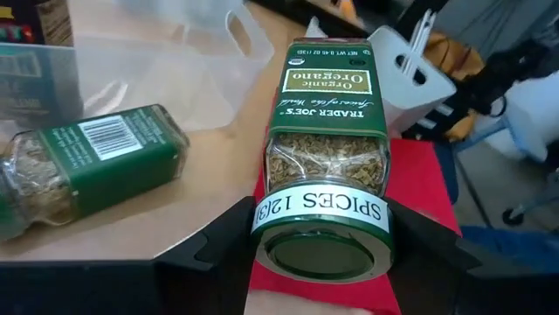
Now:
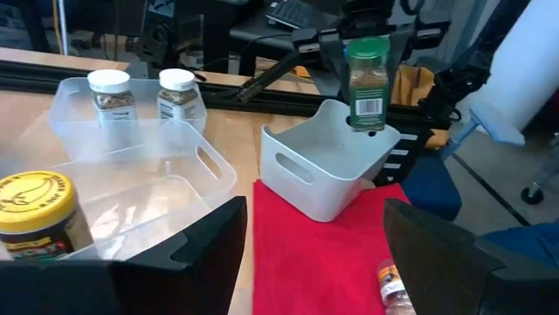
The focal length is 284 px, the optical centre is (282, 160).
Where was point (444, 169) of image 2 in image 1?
[452, 162]
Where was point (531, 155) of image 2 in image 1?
[527, 181]
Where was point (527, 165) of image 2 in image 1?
[518, 189]
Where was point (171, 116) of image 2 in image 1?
out of view
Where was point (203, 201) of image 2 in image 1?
[226, 64]
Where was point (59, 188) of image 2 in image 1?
out of view
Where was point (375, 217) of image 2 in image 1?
[397, 167]
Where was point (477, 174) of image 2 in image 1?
[470, 182]
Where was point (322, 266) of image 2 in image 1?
hidden
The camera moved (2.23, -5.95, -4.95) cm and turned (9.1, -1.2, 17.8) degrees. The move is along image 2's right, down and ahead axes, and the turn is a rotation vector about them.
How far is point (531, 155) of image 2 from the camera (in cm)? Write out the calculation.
Same point in image 1: (527, 181)
Lens distortion: small
With the camera's turn undone = (527, 181) rotated by (-9.1, 1.2, -17.8) degrees = (540, 148)
Shift in x = 540 - 531 = 9 px, too small to triangulate
Estimated depth ~ 238.5 cm
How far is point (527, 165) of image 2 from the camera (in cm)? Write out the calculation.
Same point in image 1: (518, 189)
Lens distortion: small
With the camera's turn undone = (518, 189) rotated by (-9.1, 1.2, -17.8) degrees = (535, 158)
Shift in x = 535 - 527 = 8 px, too small to triangulate
Estimated depth ~ 223.1 cm
